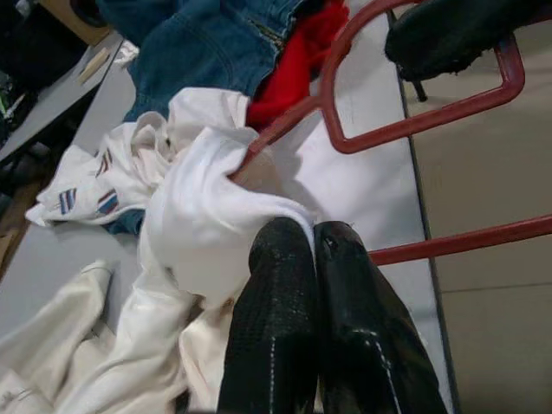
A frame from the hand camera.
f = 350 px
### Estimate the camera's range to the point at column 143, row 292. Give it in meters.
0.225 meters

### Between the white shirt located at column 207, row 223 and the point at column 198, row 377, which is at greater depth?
the point at column 198, row 377

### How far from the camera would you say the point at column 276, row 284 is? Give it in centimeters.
6.4 centimeters

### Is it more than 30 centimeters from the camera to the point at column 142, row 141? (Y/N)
Y

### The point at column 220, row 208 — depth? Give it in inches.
4.6 inches

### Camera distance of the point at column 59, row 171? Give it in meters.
0.696 meters

